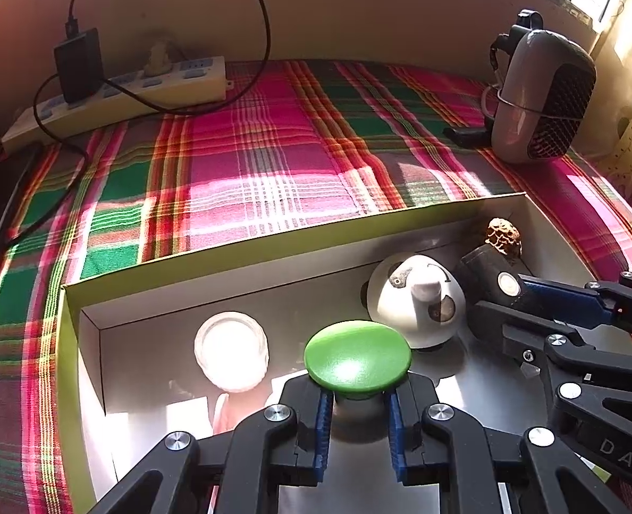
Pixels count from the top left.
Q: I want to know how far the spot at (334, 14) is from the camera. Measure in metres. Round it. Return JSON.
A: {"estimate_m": 0.33}
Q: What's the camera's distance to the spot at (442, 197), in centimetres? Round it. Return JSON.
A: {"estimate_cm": 21}
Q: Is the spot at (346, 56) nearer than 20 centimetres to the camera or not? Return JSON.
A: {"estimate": false}
